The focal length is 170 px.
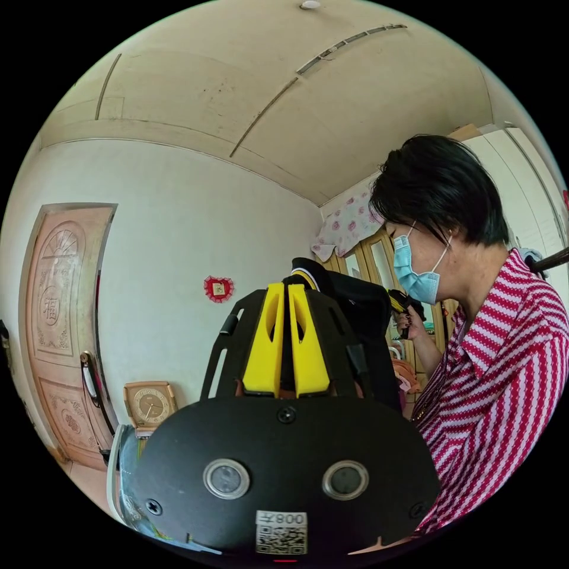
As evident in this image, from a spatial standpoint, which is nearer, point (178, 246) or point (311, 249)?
point (178, 246)

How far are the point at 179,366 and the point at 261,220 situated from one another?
2047 mm

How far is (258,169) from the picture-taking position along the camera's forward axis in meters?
2.25

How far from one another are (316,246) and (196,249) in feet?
6.24

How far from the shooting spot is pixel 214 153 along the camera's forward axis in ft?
5.88

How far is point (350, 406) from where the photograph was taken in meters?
0.05

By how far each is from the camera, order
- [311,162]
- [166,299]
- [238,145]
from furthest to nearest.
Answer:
[311,162] → [238,145] → [166,299]

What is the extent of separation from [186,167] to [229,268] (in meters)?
1.49

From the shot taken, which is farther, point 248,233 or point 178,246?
point 248,233

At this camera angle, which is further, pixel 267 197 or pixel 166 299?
pixel 267 197

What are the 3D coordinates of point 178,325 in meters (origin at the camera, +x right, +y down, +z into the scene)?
(-1.022, 0.335, 1.328)

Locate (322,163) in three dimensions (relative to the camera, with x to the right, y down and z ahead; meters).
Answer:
(0.557, -2.033, 2.241)

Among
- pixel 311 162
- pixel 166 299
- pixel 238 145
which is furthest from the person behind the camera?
pixel 311 162

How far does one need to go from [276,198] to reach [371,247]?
1672 mm

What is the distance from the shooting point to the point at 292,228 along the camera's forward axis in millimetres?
2625

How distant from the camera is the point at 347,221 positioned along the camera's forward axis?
2282 millimetres

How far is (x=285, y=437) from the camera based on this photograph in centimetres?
4.1

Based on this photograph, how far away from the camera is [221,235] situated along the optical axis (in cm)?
179.3

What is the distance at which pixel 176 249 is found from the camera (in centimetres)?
143.0

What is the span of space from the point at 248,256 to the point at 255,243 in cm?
24.0

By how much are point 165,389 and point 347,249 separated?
2699 mm

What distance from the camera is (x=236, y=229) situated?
6.359 ft

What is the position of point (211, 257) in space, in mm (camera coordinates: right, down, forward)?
(-836, -338, 1678)
